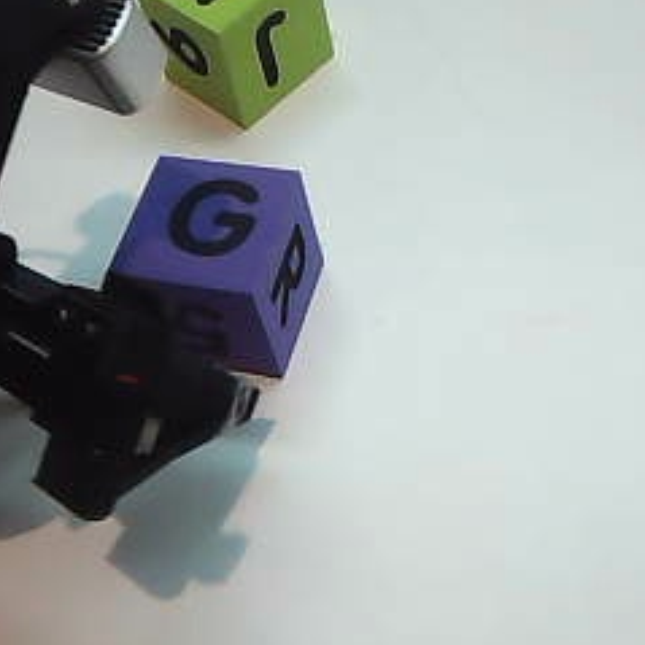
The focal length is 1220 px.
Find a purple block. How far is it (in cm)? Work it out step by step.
Pixel: (219, 244)
Edge pixels: (133, 221), (312, 288)
Apparent size = √((312 − 133)² + (288 − 221)²) = 191 px
True size ≈ 6.6 cm
Distance = focal length × true size ÷ apparent size = 1220 × 6.6 ÷ 191 = 42.2 cm
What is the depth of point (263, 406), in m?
0.412
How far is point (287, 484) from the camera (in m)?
0.395
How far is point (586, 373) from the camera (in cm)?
39.8
